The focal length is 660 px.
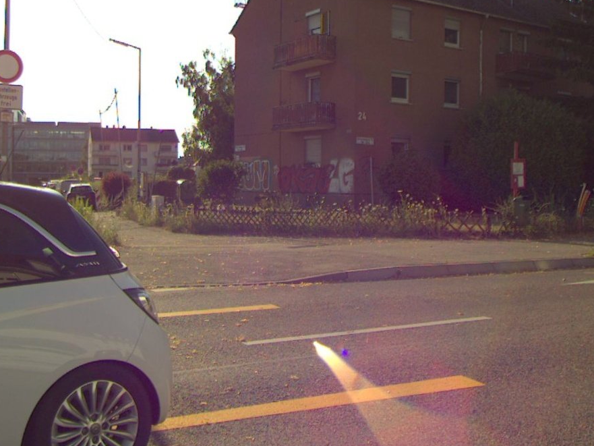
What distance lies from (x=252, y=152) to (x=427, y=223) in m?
17.9

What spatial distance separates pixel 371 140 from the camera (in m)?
29.3

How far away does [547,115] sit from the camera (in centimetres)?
2743

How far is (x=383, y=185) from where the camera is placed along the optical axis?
26.2 meters

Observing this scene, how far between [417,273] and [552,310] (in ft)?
9.26

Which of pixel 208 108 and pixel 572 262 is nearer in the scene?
pixel 572 262

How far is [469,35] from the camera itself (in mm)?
32994

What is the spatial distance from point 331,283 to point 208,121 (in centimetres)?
4499

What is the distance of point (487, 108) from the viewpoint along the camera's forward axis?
93.4 feet

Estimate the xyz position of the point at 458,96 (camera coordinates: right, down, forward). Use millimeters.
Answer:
(7591, -5824, 32748)

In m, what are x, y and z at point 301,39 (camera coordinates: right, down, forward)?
(0.17, -7.74, 29.07)

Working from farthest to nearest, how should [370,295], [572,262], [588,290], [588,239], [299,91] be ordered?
[299,91] > [588,239] > [572,262] > [588,290] > [370,295]

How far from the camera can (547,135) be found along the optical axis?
27.5 m

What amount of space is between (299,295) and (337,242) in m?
5.77

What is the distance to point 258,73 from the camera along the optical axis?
33482 mm

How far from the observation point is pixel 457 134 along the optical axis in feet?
95.3

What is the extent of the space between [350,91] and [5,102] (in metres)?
19.0

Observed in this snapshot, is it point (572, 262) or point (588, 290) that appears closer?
point (588, 290)

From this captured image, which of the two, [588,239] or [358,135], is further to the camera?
[358,135]

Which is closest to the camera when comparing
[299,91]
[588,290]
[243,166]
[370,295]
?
[370,295]

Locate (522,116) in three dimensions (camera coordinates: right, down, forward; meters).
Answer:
(8.78, -4.11, 27.58)

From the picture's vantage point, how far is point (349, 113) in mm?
28543

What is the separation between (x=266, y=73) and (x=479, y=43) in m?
10.4
